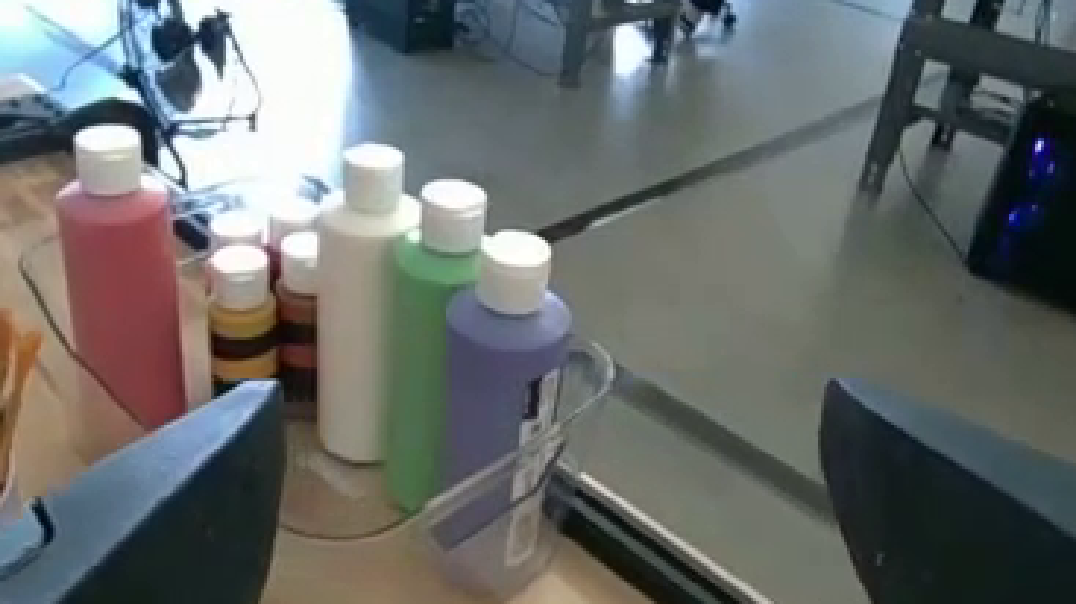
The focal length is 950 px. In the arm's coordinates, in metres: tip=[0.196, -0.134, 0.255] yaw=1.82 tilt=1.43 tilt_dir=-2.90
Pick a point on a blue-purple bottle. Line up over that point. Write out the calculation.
Blue-purple bottle: at (508, 318)
Where the gripper would land: below the image
Error right in the image ≈ 0.005 m
Error up in the image ≈ 0.222 m
Image right, in the arm's axes = (cos(yaw), sin(yaw)) = (cos(1.82), sin(1.82)) = (-0.247, 0.969)
Image up, in the arm's axes = (-sin(yaw), cos(yaw)) = (-0.969, -0.247)
Move = error right · image right + error up · image up = 0.005 · (-0.247, 0.969) + 0.222 · (-0.969, -0.247) = (-0.216, -0.050) m
New position = tip + move = (0.196, -0.134) + (-0.216, -0.050) = (-0.020, -0.184) m
Length of the move = √((-0.216)² + (-0.050)²) = 0.222 m
Lined up before moving (within 0.02 m)? 0.222 ≥ 0.02, so no
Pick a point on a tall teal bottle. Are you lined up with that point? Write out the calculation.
Tall teal bottle: at (438, 253)
Where the gripper would land: below the image
Error right in the image ≈ -0.024 m
Error up in the image ≈ 0.265 m
Image right, in the arm's axes = (cos(yaw), sin(yaw)) = (cos(1.82), sin(1.82)) = (-0.247, 0.969)
Image up, in the arm's axes = (-sin(yaw), cos(yaw)) = (-0.969, -0.247)
Move = error right · image right + error up · image up = -0.024 · (-0.247, 0.969) + 0.265 · (-0.969, -0.247) = (-0.251, -0.089) m
New position = tip + move = (0.196, -0.134) + (-0.251, -0.089) = (-0.055, -0.223) m
Length of the move = √((-0.251)² + (-0.089)²) = 0.266 m
Lined up (within 0.02 m)? 0.266 ≥ 0.02, so no
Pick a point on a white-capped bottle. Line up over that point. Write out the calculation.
White-capped bottle: at (370, 212)
Where the gripper would land: below the image
Error right in the image ≈ -0.055 m
Error up in the image ≈ 0.298 m
Image right, in the arm's axes = (cos(yaw), sin(yaw)) = (cos(1.82), sin(1.82)) = (-0.247, 0.969)
Image up, in the arm's axes = (-sin(yaw), cos(yaw)) = (-0.969, -0.247)
Move = error right · image right + error up · image up = -0.055 · (-0.247, 0.969) + 0.298 · (-0.969, -0.247) = (-0.275, -0.127) m
New position = tip + move = (0.196, -0.134) + (-0.275, -0.127) = (-0.079, -0.261) m
Length of the move = √((-0.275)² + (-0.127)²) = 0.303 m
Lined up before moving (within 0.02 m)? 0.303 ≥ 0.02, so no
